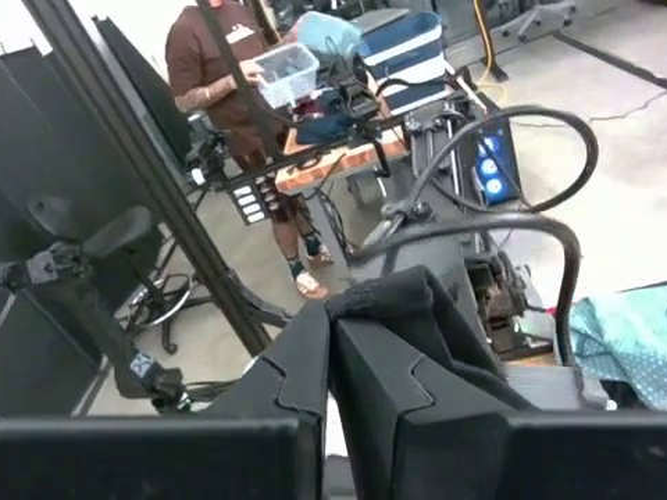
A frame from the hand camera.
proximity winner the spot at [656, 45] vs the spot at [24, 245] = spot at [24, 245]
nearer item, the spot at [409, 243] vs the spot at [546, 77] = spot at [409, 243]
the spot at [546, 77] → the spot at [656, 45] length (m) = 0.64
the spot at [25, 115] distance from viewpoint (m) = 2.57
